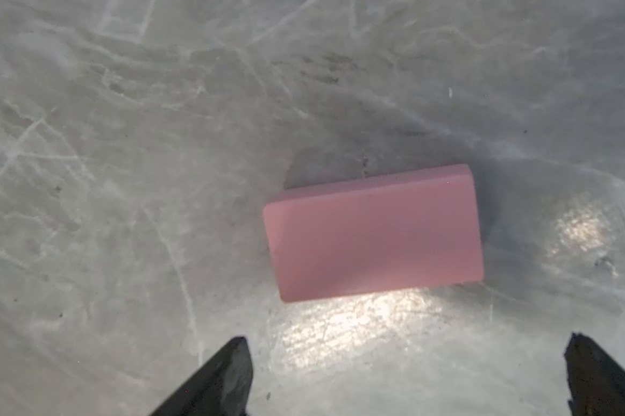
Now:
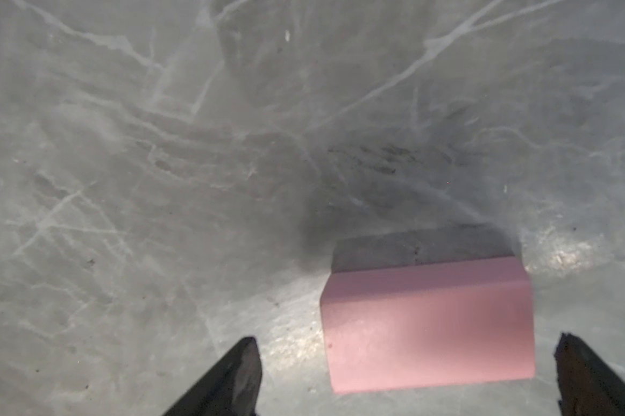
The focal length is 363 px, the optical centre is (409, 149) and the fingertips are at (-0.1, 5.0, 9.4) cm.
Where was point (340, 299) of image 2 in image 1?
[285, 212]
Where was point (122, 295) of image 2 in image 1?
[87, 221]
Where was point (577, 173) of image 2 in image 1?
[524, 72]
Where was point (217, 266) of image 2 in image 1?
[173, 188]
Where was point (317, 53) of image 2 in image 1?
out of view
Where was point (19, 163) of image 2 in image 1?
out of view
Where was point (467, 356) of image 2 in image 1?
[414, 265]
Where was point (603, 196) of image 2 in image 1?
[552, 94]
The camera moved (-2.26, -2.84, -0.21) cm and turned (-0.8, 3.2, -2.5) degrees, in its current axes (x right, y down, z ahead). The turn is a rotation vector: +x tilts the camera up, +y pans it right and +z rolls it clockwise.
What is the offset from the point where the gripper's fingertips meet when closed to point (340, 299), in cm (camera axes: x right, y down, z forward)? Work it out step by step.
Same point in image 1: (285, 212)
Lens distortion: small
Corrected for the turn = (285, 212) rotated by (0.8, -3.2, 2.5) degrees = (260, 202)
Parallax in y = 202 - 299 = -97 px
Pixels from centre = 202 - 149 = 53 px
Depth = (focal length * move down - pixels from centre * move ahead) / parallax = (363 * (-2.84) - 53 * (-0.21)) / (-97) = (-1030.92 - (-11.13)) / (-97) = -1019.79 / (-97) = 10.5 cm
Right of the camera ~ -2.0 cm
Down from the camera ~ 4.1 cm
From the fingertips = (right, down, depth) - fingertips = (-2.0, 4.1, 10.5) - (-0.1, 5.0, 9.4) = (-1.9, -0.9, 1.1) cm
Would closing now pinch that exact spot? maybe
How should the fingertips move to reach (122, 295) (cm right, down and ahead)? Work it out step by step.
Same point in image 1: (87, 221)
Lens distortion: small
Corrected for the turn = (87, 221) rotated by (0.8, -3.2, 2.5) degrees = (47, 204)
Parallax in y = 204 - 295 = -91 px
Pixels from centre = 204 - 149 = 55 px
Depth = (focal length * move down - pixels from centre * move ahead) / parallax = (363 * (-2.84) - 55 * (-0.21)) / (-91) = (-1030.92 - (-11.55)) / (-91) = -1019.37 / (-91) = 11.2 cm
Right of the camera ~ -8.9 cm
Down from the camera ~ 4.2 cm
From the fingertips = (right, down, depth) - fingertips = (-8.9, 4.2, 11.2) - (-0.1, 5.0, 9.4) = (-8.8, -0.8, 1.8) cm
Would closing now pinch that exact spot? no
